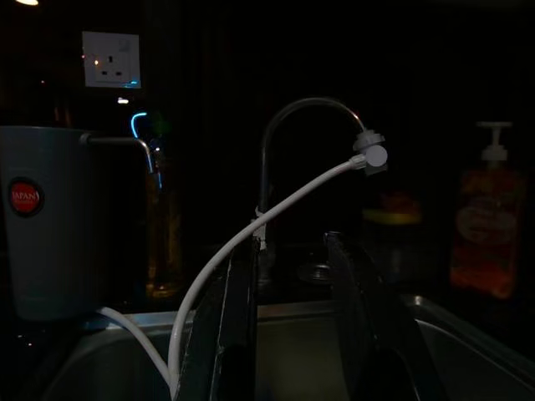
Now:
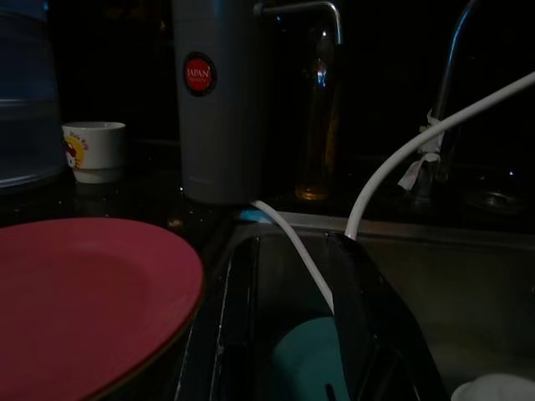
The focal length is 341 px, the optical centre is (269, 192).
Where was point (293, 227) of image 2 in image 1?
[142, 328]
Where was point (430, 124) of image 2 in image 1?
[257, 217]
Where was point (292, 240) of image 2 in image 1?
[141, 342]
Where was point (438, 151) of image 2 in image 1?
[264, 239]
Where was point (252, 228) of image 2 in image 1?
[98, 337]
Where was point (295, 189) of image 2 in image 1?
[146, 289]
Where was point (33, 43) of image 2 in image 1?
out of view
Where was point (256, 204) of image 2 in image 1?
[101, 311]
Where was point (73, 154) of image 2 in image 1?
out of view
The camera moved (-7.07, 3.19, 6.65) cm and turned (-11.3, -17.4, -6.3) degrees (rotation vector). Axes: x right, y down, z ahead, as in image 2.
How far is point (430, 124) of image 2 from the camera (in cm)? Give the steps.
In image 1: (257, 217)
Lens distortion: small
Without the rotation = (257, 217) rotated by (11.3, 17.4, 6.3) degrees = (364, 153)
Parallax in x = 364 − 430 = -66 px
Pixels from centre = 364 − 269 = 95 px
Depth = (focal length × move right − pixels from centre × move ahead) / parallax = (341 × (-7.07) − 95 × 6.65) / (-66) = (-2410.87 − 631.75) / (-66) = -3042.62 / (-66) = 46.1 cm
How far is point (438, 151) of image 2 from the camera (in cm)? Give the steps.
In image 1: (264, 239)
Lens distortion: small
Without the rotation = (264, 239) rotated by (11.3, 17.4, 6.3) degrees = (369, 177)
Parallax in x = 369 − 438 = -69 px
Pixels from centre = 369 − 269 = 100 px
Depth = (focal length × move right − pixels from centre × move ahead) / parallax = (341 × (-7.07) − 100 × 6.65) / (-69) = (-2410.87 − 665) / (-69) = -3075.87 / (-69) = 44.6 cm
